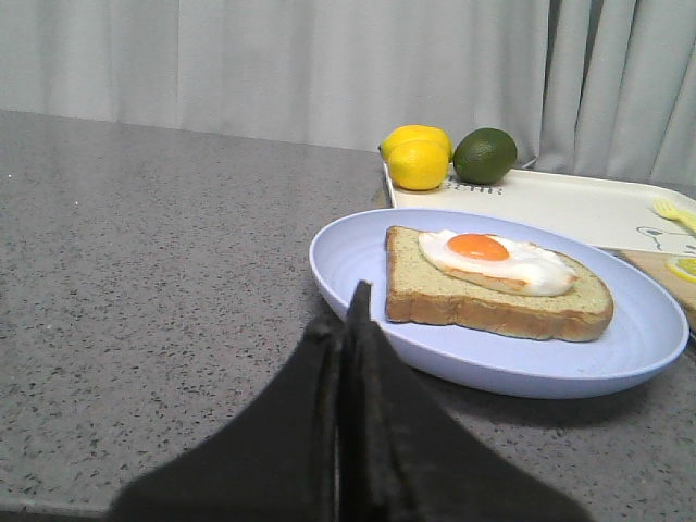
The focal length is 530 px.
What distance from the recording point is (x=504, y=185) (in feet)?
2.189

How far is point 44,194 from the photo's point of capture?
18.40 inches

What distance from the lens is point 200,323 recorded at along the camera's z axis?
299 millimetres

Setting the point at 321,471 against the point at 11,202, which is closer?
the point at 321,471

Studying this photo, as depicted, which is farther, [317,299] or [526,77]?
[526,77]

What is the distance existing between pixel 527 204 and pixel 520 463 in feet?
1.358

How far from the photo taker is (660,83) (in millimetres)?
757

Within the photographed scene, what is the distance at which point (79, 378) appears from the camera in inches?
9.66

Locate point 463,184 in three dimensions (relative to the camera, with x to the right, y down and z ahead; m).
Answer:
(0.140, -0.064, 0.651)

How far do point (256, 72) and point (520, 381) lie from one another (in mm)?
611

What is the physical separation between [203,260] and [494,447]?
23.1 cm

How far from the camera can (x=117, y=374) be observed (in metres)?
0.252

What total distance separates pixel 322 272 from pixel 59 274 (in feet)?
0.540

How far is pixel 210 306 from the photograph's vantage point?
12.52 inches

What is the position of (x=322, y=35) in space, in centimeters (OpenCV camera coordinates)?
(-3.6, -27.1, 72.2)

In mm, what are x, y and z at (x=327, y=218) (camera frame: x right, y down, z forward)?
(-19, -17, 490)

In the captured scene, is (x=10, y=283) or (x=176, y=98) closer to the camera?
(x=10, y=283)

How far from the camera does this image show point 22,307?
0.973ft

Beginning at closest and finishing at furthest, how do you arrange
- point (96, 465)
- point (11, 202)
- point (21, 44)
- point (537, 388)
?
1. point (96, 465)
2. point (537, 388)
3. point (11, 202)
4. point (21, 44)

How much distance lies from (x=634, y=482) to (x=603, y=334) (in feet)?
0.381

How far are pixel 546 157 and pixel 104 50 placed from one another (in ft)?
2.089

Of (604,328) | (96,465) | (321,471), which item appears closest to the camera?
(321,471)

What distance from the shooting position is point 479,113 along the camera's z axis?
77.6 cm
